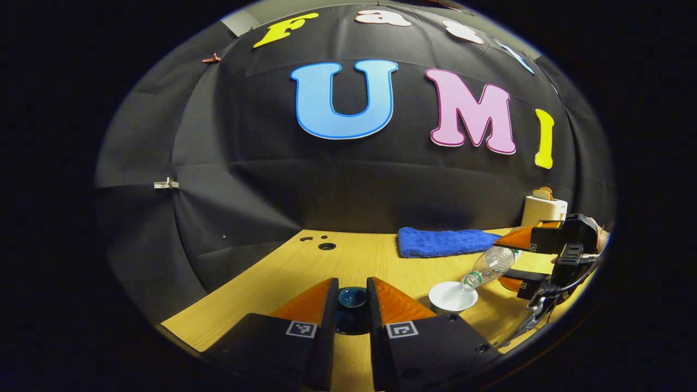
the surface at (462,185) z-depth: 46.1 centimeters.
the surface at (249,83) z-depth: 41.1 centimeters.
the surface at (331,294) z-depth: 11.0 centimeters.
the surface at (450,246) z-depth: 41.8 centimeters.
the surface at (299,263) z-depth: 39.5 centimeters.
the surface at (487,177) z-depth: 43.1 centimeters.
